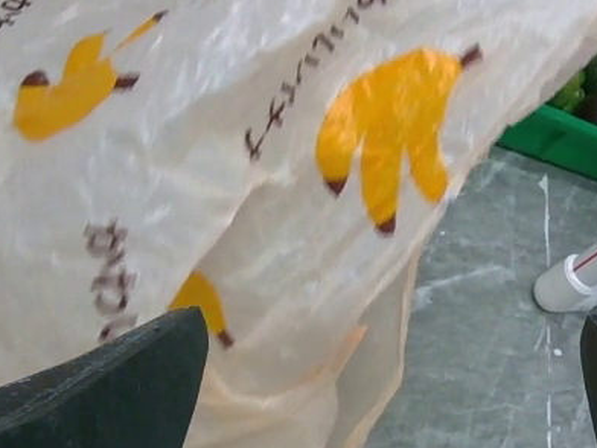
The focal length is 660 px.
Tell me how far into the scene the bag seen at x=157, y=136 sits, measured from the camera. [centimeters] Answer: 18.6
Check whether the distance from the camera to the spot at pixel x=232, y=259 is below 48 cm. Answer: yes
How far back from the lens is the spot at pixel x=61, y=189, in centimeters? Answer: 19.1
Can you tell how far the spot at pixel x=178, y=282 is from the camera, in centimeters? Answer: 18.1
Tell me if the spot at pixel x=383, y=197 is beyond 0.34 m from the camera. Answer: no
